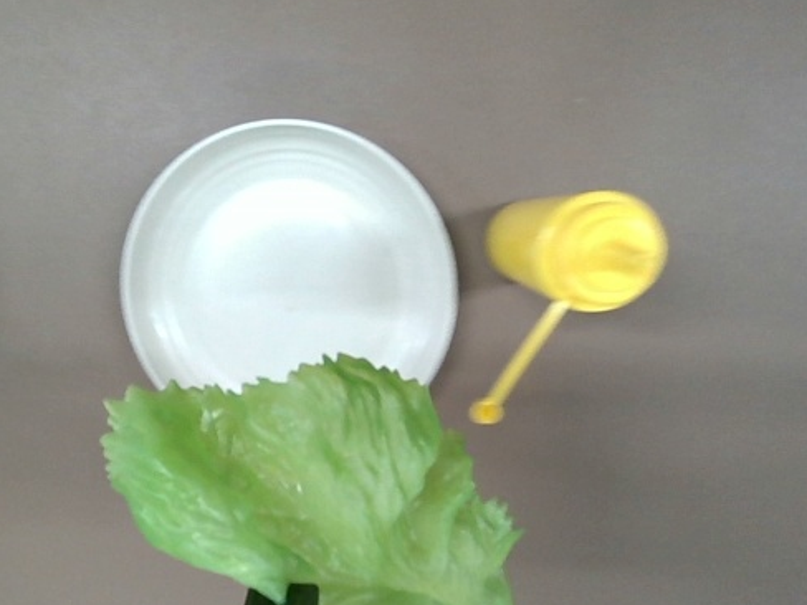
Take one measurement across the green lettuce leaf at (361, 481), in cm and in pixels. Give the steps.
Physical size ≈ 6.1 cm
Endpoints: (302, 583), (420, 383)
Size in pixels = √((420 - 302)² + (583 - 383)²) = 232 px
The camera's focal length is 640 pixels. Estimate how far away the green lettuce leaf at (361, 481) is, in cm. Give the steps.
Depth = focal length · physical size / size in pixels = 640 · 6.1 / 232 = 16.8 cm
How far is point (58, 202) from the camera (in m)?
0.404
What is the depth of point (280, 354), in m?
0.410
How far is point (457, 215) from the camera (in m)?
0.385
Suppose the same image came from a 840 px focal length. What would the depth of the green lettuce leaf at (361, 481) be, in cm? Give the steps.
Depth = focal length · physical size / size in pixels = 840 · 6.1 / 232 = 22.1 cm
